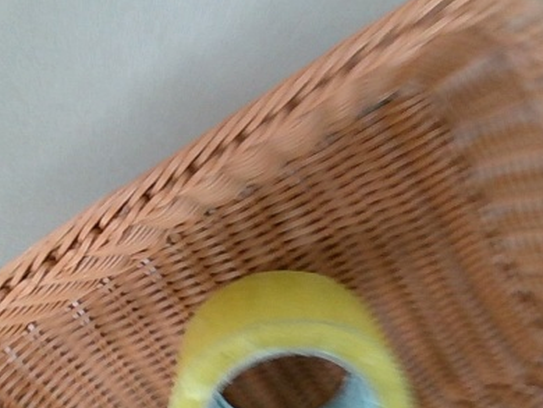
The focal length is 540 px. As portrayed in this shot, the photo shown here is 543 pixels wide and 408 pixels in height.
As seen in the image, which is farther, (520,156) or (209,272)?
(209,272)

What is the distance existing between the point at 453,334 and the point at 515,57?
0.15 m

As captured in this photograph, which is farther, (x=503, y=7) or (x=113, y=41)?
(x=113, y=41)

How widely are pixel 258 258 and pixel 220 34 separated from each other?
0.11 meters

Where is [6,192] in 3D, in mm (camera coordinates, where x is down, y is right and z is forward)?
(-6, -132, 260)

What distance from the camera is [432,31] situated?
0.20 metres

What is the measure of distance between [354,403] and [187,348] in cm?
9.6

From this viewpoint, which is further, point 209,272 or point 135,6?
point 209,272

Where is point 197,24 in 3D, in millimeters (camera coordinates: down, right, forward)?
(-81, -34, 246)

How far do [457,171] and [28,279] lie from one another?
20.4 centimetres

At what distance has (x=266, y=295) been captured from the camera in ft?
0.81

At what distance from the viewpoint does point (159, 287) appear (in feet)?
0.90

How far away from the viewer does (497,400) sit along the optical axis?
0.30m

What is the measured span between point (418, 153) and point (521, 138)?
4.6cm

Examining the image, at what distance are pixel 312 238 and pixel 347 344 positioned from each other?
0.07 meters

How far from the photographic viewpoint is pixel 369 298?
0.29 meters

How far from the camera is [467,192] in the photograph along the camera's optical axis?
0.902 ft

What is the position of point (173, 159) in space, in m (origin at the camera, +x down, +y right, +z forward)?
(-0.017, -0.038, 0.209)

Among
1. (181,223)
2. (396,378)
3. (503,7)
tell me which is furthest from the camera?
(181,223)

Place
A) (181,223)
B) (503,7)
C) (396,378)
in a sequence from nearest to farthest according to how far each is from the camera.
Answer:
1. (503,7)
2. (396,378)
3. (181,223)

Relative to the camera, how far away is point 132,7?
242 millimetres

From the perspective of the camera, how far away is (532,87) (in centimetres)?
21.5

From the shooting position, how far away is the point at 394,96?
0.26m
